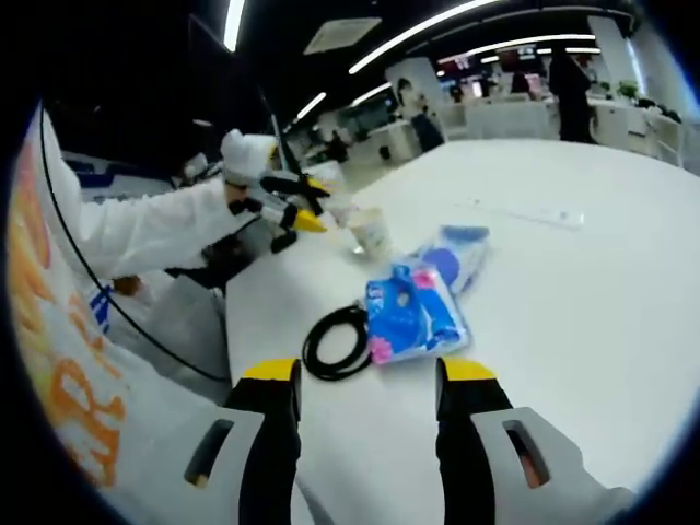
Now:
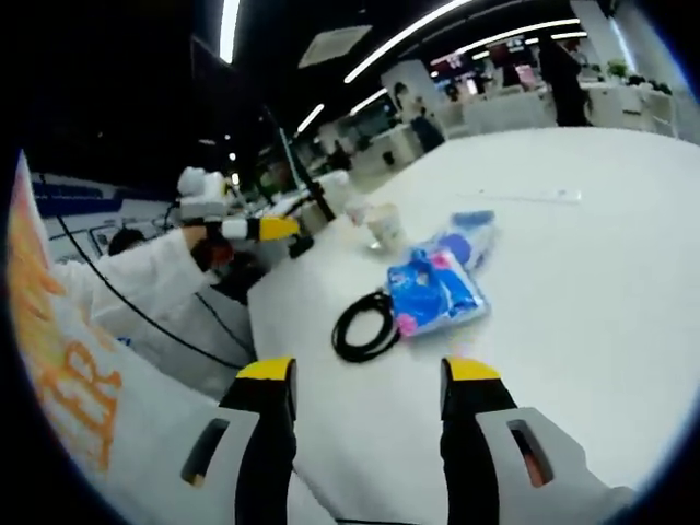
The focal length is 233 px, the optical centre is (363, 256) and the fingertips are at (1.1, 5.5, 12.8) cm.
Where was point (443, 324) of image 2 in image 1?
[419, 355]
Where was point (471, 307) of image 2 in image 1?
[453, 338]
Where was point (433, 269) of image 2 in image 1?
[415, 289]
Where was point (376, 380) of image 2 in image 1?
[346, 402]
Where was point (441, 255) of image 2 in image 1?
[425, 273]
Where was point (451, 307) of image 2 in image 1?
[430, 336]
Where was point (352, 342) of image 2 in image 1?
[324, 359]
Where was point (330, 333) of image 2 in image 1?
[302, 345]
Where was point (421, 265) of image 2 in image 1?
[402, 284]
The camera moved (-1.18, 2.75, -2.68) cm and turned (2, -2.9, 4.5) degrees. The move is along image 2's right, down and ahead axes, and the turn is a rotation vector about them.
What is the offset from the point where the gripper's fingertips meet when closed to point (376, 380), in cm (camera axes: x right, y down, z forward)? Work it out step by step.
In image 1: (346, 402)
Lens distortion: too large to triangulate
Estimated depth ≈ 24.7 cm
Right of the camera ≈ 1.6 cm
Down from the camera ≈ 14.7 cm
From the fingertips = (right, down, depth) - fingertips = (1.6, 14.7, 24.7) - (1.1, 5.5, 12.8) = (0.5, 9.2, 11.9) cm
Between the fingers? no
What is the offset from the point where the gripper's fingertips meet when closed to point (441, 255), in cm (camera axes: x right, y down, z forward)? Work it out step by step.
In image 1: (425, 273)
Lens distortion: small
Without the rotation = (425, 273) rotated by (-2, 2.9, -4.5) degrees = (439, 276)
Disparity in y = 276 - 255 = 21 px
Pixels from centre = 276 - 256 = 20 px
Depth = (focal length · move down - pixels from centre · move ahead) / disparity = (233 · 2.75 - 20 · (-2.68)) / 21 = (640.75 - (-53.6)) / 21 = 694.35 / 21 = 33.1 cm
Right of the camera ≈ 11.6 cm
Down from the camera ≈ -0.1 cm
From the fingertips = (right, down, depth) - fingertips = (11.6, -0.1, 33.1) - (1.1, 5.5, 12.8) = (10.5, -5.6, 20.3) cm
Between the fingers? no
